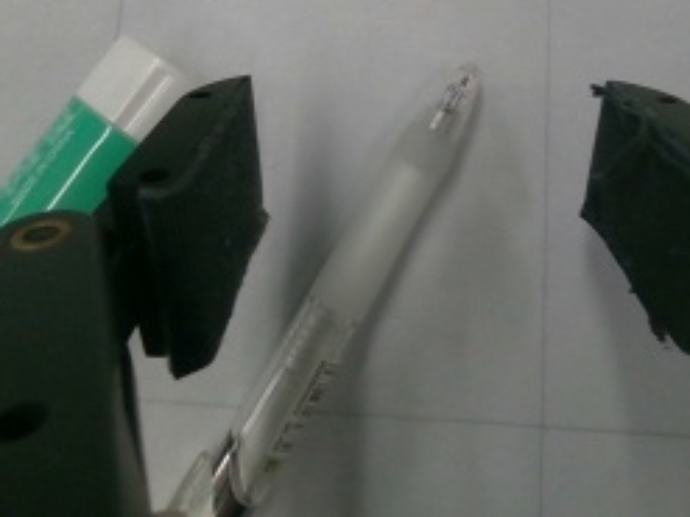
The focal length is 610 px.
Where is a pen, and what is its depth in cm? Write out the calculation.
Location: (353, 272)
Endpoints: (315, 282), (364, 313)
Size in the image = sqrt((364 - 315)^2 + (313 - 282)^2) = 58 px
True size ≈ 1.1 cm
Distance = focal length * true size / size in the image = 610 * 1.1 / 58 = 11.6 cm
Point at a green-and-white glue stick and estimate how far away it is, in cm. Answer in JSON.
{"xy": [132, 90], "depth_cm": 10.3}
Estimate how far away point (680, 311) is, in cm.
8.1
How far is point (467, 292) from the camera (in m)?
0.12
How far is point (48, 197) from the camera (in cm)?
10.1
